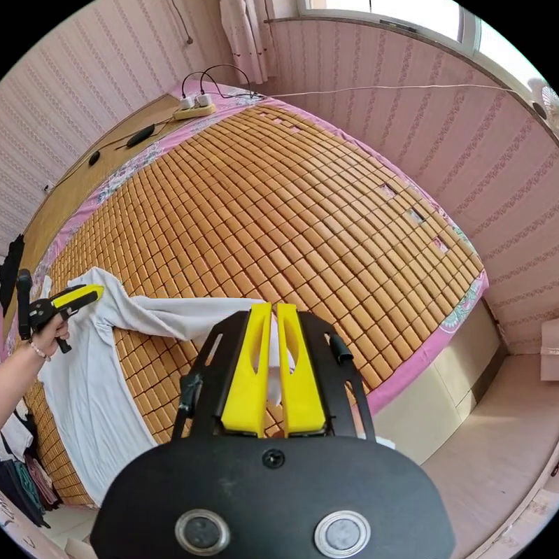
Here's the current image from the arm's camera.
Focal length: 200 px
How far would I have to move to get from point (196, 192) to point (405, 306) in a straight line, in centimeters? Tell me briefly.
Point (196, 192) and point (405, 306) are 49.5 cm apart.

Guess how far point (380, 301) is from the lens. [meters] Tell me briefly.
The distance between the lens and point (380, 301) is 0.295 m.

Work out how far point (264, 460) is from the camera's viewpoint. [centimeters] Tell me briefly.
Relative to the camera, point (264, 460) sits at a depth of 3.8 cm.

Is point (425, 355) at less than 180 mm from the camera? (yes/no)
No

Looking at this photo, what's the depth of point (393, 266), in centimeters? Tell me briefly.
From the lens, point (393, 266) is about 31.3 cm away.

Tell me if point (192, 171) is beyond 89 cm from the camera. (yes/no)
No

